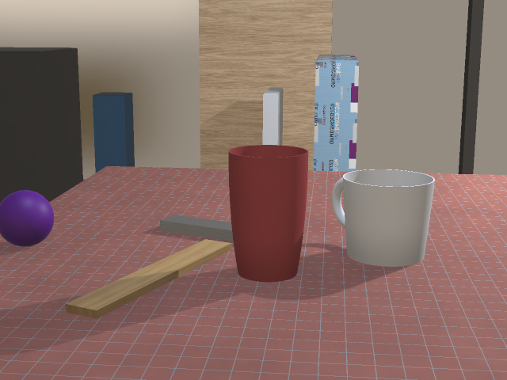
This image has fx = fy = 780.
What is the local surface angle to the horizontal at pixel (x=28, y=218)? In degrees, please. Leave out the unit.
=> 76
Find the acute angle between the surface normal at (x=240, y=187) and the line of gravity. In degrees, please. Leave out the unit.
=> 89
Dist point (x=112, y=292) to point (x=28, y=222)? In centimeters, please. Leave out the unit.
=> 17.1
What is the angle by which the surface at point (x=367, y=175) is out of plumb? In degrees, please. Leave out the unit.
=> 3
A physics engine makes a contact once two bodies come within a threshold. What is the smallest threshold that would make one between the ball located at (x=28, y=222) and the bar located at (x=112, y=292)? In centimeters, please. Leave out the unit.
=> 13.3
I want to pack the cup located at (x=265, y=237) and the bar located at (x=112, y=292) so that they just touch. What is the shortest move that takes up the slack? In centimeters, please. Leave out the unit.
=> 3.6
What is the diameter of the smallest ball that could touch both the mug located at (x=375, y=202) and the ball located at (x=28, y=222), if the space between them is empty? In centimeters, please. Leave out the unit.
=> 28.5
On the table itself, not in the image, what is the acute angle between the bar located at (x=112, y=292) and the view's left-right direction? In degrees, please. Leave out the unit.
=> 62
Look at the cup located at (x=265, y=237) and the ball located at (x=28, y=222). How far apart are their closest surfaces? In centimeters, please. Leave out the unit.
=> 19.7
